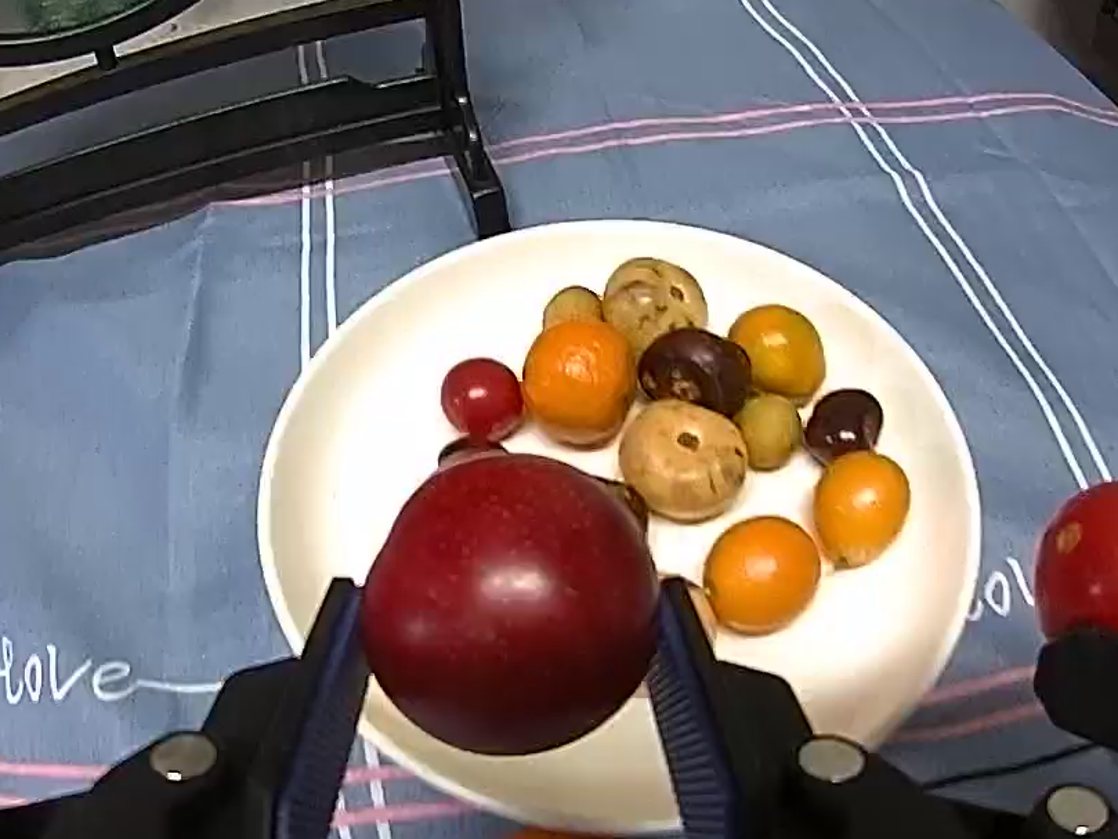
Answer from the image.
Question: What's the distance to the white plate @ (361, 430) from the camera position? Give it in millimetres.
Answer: The depth is 326 mm.

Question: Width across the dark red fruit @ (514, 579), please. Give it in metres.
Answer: Probably around 0.037 m.

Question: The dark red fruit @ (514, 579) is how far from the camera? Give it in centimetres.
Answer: 9.9 cm, roughly.

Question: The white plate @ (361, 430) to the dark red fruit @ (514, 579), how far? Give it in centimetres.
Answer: I get 23.5 cm.

